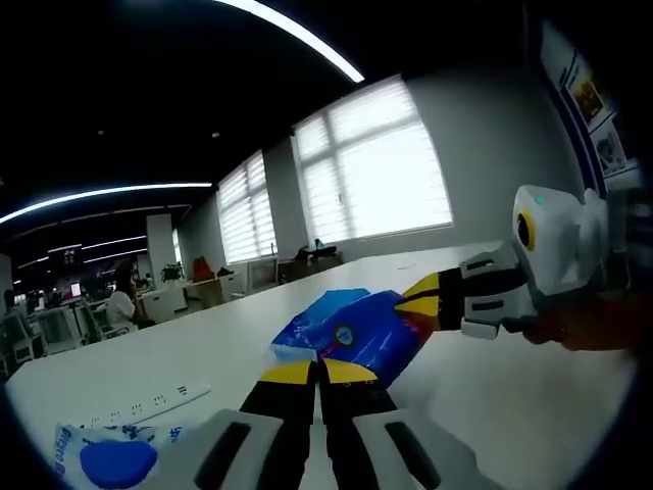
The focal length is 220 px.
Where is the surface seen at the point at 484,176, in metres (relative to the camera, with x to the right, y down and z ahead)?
(1.426, -0.736, 1.418)

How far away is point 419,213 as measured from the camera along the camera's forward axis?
1.934 meters

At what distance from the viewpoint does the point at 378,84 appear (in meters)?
1.882

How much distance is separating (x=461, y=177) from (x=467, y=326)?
2009mm

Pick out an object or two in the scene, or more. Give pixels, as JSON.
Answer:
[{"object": "power strip", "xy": [143, 400]}, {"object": "white table", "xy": [510, 398]}]

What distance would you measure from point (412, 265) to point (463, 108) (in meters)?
1.797

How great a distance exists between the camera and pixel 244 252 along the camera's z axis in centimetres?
371.6

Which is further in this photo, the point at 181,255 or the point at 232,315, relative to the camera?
the point at 181,255

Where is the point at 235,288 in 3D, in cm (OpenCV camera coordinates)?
(-126.0, 41.8, 289.0)

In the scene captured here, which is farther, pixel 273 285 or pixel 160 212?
pixel 160 212

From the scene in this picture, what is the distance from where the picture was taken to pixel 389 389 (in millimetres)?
202

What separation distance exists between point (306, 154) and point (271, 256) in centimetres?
157.2

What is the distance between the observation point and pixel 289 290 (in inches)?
37.78

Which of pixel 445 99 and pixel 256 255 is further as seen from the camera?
pixel 256 255

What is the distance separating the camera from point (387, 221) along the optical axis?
214.9 centimetres

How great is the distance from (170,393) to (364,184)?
2361mm

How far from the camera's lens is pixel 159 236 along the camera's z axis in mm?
3988

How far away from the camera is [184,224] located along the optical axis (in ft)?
16.388
